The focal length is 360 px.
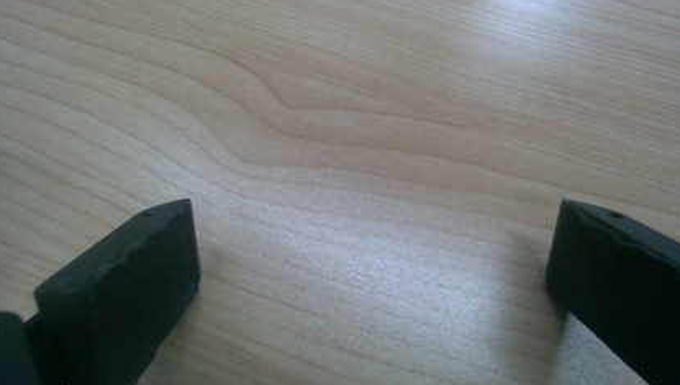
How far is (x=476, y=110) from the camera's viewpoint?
0.121 m

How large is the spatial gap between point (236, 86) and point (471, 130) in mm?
82

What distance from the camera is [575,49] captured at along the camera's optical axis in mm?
132

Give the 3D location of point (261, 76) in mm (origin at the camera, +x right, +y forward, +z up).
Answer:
(-28, 128, 42)

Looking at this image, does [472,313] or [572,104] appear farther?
[572,104]

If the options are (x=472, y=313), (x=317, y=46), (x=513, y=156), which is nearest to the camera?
(x=472, y=313)

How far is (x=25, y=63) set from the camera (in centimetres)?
13.2

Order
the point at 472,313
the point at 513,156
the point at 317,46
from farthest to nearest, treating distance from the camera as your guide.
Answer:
the point at 317,46, the point at 513,156, the point at 472,313

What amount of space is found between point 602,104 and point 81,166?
17.4cm

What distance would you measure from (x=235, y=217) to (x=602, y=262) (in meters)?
0.089

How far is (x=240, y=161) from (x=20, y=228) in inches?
2.58

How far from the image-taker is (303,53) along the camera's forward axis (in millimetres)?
133

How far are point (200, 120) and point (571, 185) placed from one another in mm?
120

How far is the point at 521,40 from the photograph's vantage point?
13.5 cm

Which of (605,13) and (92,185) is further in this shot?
(605,13)

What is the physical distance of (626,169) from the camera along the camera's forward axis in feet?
0.364

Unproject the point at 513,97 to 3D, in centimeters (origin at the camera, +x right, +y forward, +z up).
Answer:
(6.0, 12.3, 3.3)

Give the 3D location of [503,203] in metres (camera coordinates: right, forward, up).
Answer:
(0.049, 0.106, -0.003)

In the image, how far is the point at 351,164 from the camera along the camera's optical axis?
112 mm

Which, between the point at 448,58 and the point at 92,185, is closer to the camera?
the point at 92,185

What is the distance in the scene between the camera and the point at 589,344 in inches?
3.53

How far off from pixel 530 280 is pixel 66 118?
15.5 centimetres

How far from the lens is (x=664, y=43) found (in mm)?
134
